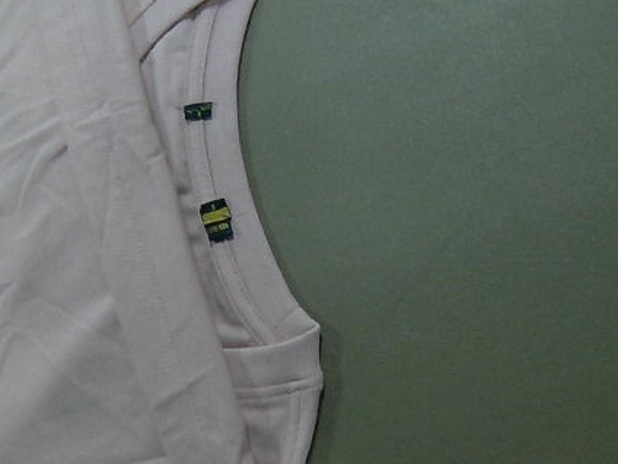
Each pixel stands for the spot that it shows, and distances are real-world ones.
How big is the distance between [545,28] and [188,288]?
0.588ft

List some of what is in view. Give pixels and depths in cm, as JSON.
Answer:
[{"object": "small tag", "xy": [216, 218], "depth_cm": 28.6}]

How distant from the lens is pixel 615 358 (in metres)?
0.244

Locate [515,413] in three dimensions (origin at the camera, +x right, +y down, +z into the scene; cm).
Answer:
(7.7, 6.8, 24.8)

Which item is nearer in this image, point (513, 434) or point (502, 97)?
point (513, 434)

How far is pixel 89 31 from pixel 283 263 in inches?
5.57

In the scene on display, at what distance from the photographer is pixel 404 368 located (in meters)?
0.260

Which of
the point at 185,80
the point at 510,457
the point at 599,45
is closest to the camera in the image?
the point at 510,457

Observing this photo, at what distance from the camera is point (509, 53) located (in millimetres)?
274

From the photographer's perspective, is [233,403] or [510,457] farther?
[233,403]

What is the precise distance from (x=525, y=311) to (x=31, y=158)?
225mm

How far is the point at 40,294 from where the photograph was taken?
0.298m

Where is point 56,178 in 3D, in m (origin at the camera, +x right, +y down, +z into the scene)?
(-0.113, -0.024, 0.306)

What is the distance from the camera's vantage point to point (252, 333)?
0.901 ft

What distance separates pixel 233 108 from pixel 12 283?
0.411ft

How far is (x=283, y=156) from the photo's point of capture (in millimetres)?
287

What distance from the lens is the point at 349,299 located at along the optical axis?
0.886ft

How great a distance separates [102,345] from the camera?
28.6 cm
